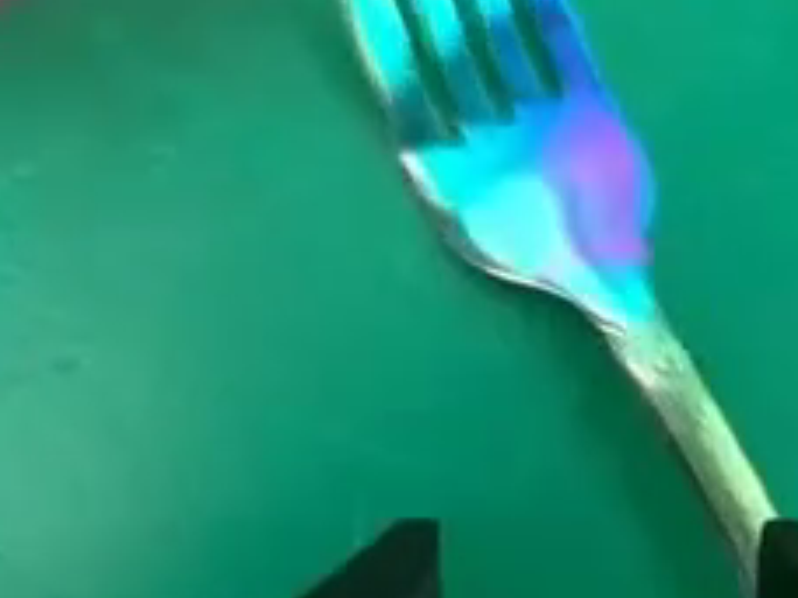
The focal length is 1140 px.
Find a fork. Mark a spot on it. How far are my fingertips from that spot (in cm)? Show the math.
Where the fingertips would meet: pixel (603, 572), depth: about 11.0 cm
Fork: pixel (523, 152), depth: about 12.1 cm
Forward = object depth - fingertip depth = 12.1 - 11.0 = 1.1 cm
Right of the fingertips: about -0.7 cm
Down from the fingertips: about -4.3 cm
Total distance = sqrt(forward^2 + right^2 + down^2) = sqrt(1.1^2 + (-0.7)^2 + (-4.3)^2) = 4.5 cm
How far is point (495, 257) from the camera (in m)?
0.12
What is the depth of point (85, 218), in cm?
12.0
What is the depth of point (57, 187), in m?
0.12
